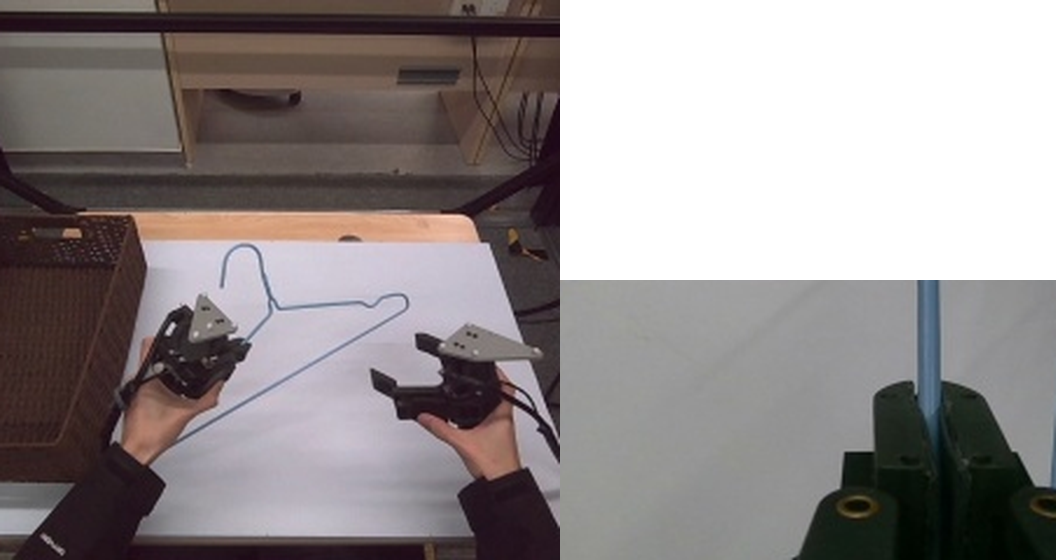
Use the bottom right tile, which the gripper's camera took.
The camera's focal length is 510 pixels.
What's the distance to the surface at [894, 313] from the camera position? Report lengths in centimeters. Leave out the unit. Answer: 29.2
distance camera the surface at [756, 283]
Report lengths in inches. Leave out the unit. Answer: 12.8
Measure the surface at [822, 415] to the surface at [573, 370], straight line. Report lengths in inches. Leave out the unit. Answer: 6.1
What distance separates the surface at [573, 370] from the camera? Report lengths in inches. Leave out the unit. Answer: 12.4
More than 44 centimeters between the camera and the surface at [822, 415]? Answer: no
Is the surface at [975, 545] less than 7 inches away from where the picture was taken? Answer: yes
